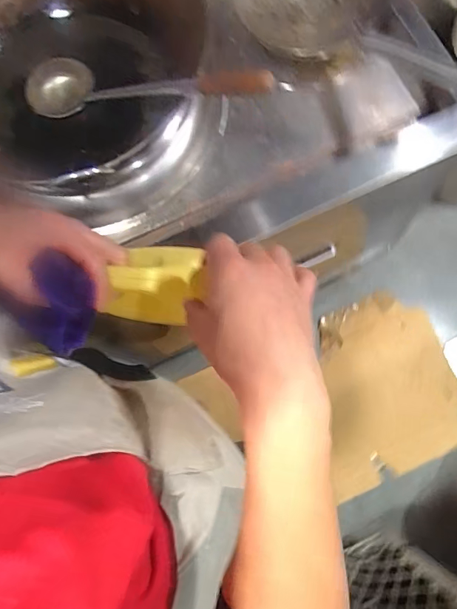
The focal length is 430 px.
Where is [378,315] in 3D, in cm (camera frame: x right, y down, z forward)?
(54.7, 4.3, 151.7)

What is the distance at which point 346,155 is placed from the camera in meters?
0.818

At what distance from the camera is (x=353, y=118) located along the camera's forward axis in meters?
0.865

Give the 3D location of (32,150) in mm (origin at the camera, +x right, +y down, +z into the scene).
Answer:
(-351, -274, 812)

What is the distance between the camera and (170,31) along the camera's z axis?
812mm

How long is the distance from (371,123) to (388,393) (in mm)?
990

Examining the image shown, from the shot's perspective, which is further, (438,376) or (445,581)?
(438,376)

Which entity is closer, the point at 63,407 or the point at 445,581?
the point at 63,407

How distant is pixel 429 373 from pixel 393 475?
1.253 feet

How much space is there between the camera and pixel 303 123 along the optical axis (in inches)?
33.97

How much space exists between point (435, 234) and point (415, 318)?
453 millimetres

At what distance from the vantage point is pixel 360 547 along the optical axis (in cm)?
111.6

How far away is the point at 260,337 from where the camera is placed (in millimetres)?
267

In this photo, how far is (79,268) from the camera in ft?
1.164

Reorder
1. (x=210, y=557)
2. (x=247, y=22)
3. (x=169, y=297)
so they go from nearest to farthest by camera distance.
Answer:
(x=169, y=297), (x=210, y=557), (x=247, y=22)

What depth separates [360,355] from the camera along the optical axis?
1.530 metres

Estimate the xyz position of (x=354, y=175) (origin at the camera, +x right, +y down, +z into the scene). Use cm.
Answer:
(22.5, -22.7, 76.1)

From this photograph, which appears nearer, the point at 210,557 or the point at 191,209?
the point at 210,557

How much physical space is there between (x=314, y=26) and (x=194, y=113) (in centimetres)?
31.1

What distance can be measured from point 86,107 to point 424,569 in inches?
44.92

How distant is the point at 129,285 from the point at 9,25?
0.746 m

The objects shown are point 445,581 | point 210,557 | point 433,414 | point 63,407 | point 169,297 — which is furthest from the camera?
point 433,414

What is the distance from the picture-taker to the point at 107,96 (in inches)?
30.28
